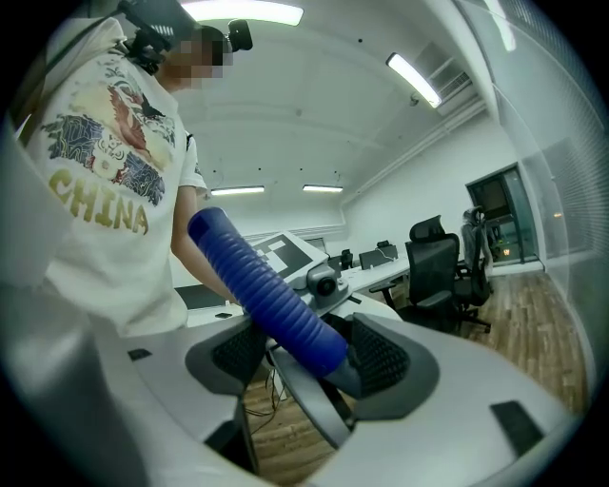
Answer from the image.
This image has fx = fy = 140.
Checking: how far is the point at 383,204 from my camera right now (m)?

3.801

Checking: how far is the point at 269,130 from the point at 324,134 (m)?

1.123

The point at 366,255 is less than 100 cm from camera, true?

No.

